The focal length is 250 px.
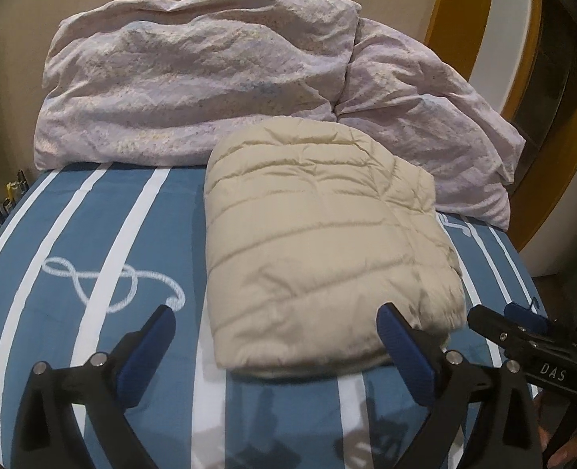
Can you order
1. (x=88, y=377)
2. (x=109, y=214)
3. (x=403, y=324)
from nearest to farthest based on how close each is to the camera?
(x=88, y=377) → (x=403, y=324) → (x=109, y=214)

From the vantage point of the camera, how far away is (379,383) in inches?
8.02

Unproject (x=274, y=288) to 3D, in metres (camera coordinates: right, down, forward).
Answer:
(-0.010, 0.038, 0.171)

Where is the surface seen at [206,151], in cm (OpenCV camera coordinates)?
(-13.0, -13.4, 36.3)

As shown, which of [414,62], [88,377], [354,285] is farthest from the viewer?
[414,62]

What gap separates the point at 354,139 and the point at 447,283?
0.221 m

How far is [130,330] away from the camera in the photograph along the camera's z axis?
7.38 inches

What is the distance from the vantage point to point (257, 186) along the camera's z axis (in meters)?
0.230

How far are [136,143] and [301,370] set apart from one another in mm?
405

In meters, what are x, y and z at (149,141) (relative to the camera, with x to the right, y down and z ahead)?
(-0.230, -0.157, 0.341)

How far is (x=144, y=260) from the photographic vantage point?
246 mm

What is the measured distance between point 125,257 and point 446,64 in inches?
24.33

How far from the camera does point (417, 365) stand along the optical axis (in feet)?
0.237

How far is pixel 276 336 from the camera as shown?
0.160m

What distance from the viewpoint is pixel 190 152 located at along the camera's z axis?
359 mm

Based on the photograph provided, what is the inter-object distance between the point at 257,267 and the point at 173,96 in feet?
1.072

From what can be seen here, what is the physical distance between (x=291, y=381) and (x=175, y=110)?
407 mm

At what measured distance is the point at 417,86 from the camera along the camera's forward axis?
0.350m

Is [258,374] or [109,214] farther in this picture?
[109,214]

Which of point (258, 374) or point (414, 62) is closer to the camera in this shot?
point (258, 374)

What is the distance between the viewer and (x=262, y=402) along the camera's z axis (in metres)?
0.175

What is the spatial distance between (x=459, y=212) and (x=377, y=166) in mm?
326

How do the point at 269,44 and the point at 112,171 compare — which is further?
the point at 112,171
